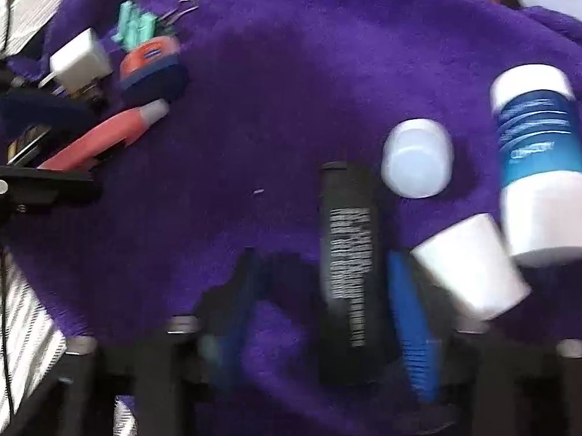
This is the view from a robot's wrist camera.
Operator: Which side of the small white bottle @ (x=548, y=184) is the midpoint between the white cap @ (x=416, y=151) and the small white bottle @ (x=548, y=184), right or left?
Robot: Left
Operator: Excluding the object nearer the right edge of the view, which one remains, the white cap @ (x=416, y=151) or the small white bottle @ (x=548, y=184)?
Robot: The white cap
